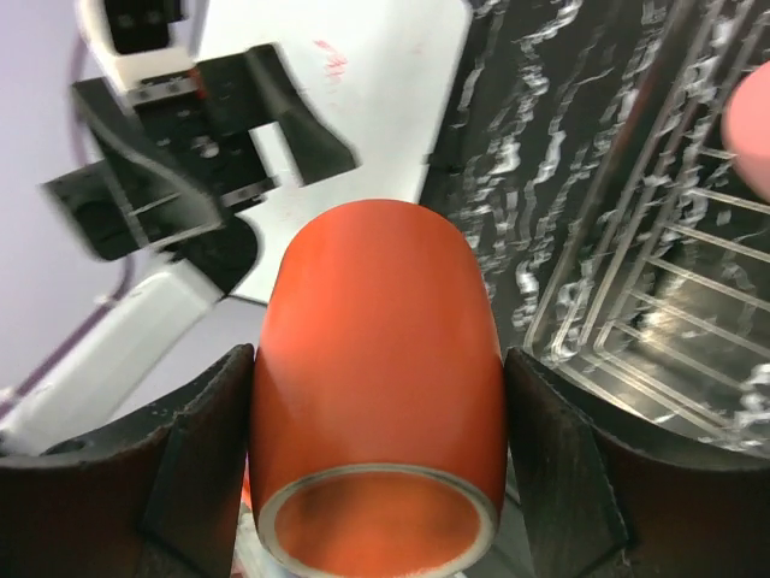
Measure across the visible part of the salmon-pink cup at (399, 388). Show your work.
Real span ~ 6.4 cm
Endpoints: (255, 388), (503, 388)
Span in the image = 503 - 255 = 248 px
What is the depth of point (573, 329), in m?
0.46
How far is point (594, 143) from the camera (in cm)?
44.5
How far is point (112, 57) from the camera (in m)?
0.29
